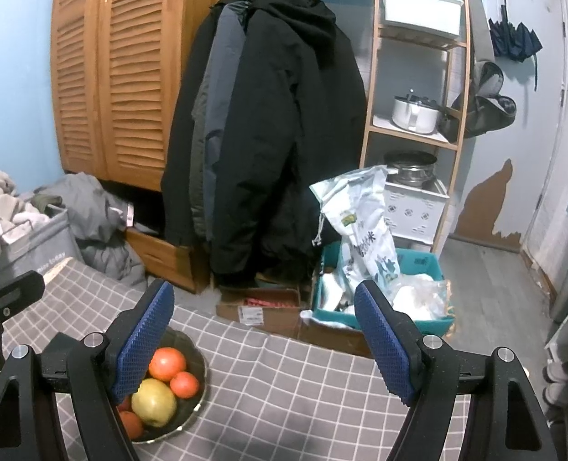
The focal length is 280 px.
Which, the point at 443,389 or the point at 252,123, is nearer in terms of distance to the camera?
the point at 443,389

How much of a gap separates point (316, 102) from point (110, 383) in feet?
2.180

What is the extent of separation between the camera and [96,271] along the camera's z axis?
572 millimetres

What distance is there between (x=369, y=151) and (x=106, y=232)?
3.341 ft

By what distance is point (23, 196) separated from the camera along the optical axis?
0.612m

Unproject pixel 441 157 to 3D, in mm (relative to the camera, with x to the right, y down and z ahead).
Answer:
(622, -270, 951)

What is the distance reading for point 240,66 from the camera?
22.27 inches

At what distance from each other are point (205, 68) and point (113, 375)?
2.366ft

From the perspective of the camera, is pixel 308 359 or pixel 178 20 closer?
pixel 308 359

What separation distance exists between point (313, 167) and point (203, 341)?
0.452 m

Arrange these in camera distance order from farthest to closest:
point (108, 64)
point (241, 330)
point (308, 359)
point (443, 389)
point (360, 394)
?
point (108, 64) > point (241, 330) > point (308, 359) > point (360, 394) > point (443, 389)

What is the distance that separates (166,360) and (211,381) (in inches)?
3.35

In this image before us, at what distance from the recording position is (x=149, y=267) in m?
1.060

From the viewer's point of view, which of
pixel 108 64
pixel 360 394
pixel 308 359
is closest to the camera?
pixel 360 394

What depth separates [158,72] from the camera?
25.60 inches

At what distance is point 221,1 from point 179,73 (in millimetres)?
249

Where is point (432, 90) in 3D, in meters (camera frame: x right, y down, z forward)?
(0.568, -0.508, 0.852)

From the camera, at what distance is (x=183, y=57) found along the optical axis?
61.6 centimetres

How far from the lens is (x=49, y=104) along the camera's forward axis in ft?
2.716

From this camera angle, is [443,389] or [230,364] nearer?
[443,389]

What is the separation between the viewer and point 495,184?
4.370 feet

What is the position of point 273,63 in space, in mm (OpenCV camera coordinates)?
(-19, -376, 558)

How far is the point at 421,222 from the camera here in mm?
777
